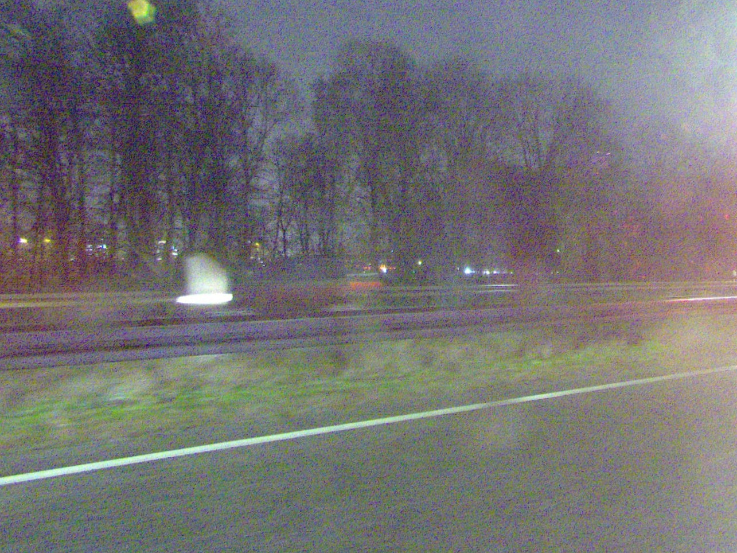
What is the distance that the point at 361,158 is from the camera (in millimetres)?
24594

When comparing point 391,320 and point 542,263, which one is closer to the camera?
point 391,320

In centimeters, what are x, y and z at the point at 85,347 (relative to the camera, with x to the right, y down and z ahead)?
(-253, 61, 534)

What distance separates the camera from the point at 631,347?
8.04m

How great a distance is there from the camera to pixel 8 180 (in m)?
34.9

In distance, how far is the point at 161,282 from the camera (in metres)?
18.5

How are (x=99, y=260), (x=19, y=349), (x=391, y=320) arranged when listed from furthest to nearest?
(x=99, y=260) > (x=391, y=320) > (x=19, y=349)

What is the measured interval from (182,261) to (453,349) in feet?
59.5

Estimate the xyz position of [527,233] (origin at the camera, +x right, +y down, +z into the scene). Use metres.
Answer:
(14.21, -3.67, 49.35)

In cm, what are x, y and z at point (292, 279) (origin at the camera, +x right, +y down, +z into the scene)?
(-175, 6, 1330)

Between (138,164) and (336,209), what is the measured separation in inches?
344

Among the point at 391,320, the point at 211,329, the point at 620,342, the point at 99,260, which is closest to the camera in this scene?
the point at 211,329

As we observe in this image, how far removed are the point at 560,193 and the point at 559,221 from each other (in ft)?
4.37

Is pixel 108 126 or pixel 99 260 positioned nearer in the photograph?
pixel 108 126

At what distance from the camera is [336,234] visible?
2468cm

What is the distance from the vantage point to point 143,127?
25042 millimetres

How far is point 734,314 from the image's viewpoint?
10.3m

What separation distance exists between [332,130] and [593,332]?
16.4m

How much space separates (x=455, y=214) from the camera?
95.2ft

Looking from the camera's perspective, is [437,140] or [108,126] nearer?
[108,126]

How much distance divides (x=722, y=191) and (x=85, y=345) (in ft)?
204

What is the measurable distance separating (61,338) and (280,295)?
8.06 m

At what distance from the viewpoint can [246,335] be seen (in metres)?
6.01
